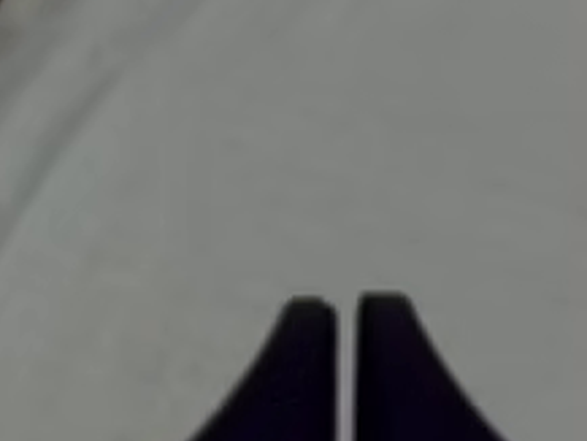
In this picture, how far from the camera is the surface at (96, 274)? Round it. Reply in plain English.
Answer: The distance from the camera to the surface at (96, 274) is 12in.
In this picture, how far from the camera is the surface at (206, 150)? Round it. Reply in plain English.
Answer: The distance from the camera to the surface at (206, 150) is 14in.
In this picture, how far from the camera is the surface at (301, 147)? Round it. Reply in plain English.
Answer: The distance from the camera to the surface at (301, 147) is 14in.
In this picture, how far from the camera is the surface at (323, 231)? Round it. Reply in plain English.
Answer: The distance from the camera to the surface at (323, 231) is 13in.
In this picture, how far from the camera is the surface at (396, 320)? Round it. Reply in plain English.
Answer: The distance from the camera to the surface at (396, 320) is 4in.
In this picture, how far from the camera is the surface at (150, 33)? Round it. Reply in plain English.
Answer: The distance from the camera to the surface at (150, 33) is 15in.
